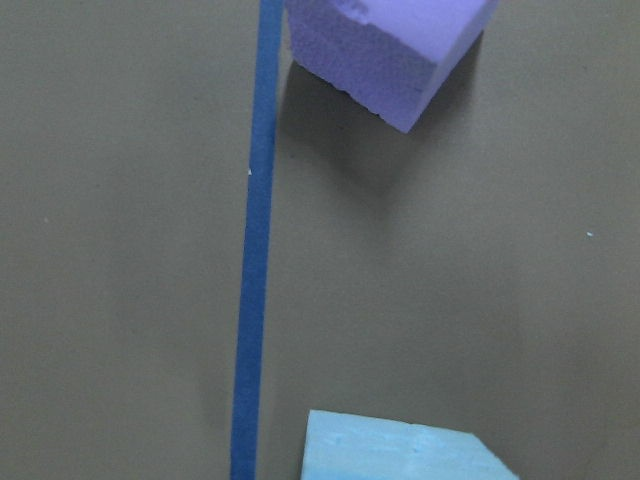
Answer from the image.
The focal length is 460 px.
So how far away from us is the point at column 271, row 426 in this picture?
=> 176 millimeters
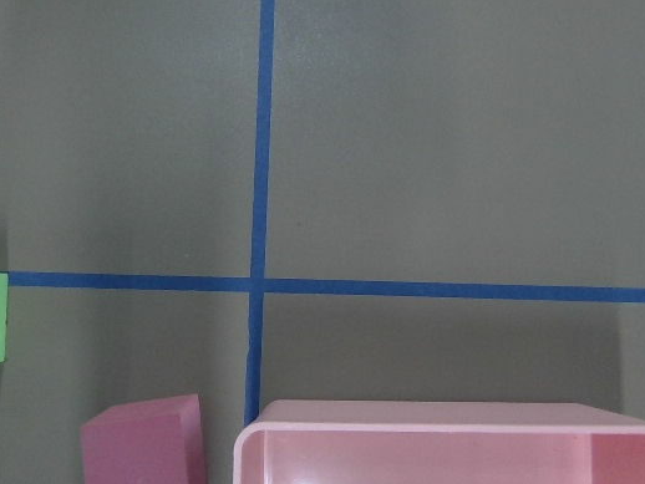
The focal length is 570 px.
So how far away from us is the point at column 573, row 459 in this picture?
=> 408 millimeters
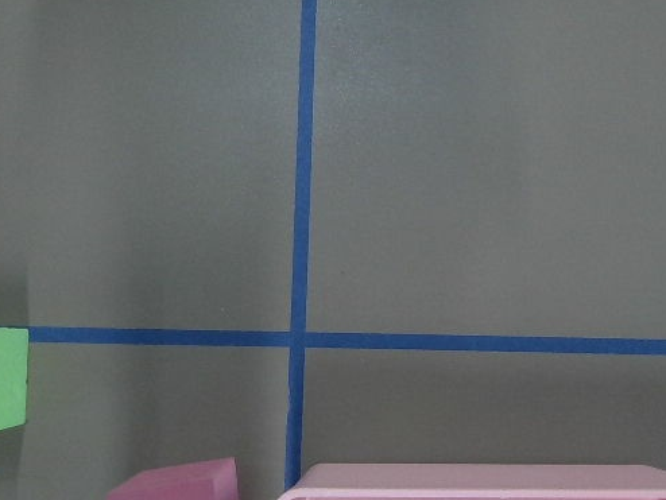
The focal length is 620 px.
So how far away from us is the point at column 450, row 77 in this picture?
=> 426 millimeters
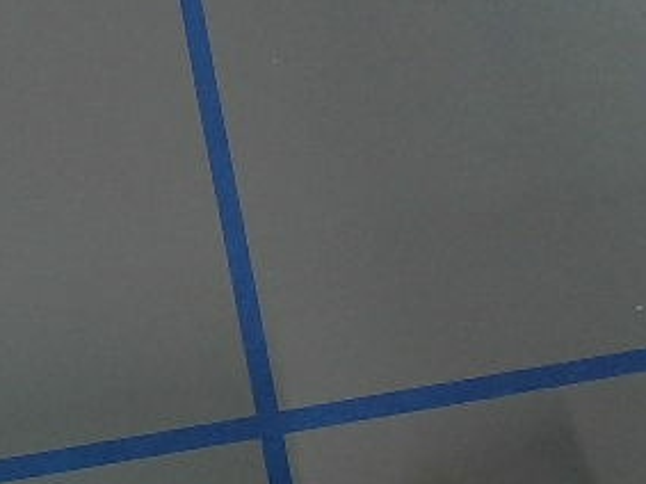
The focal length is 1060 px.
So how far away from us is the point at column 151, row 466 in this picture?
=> 442 millimeters
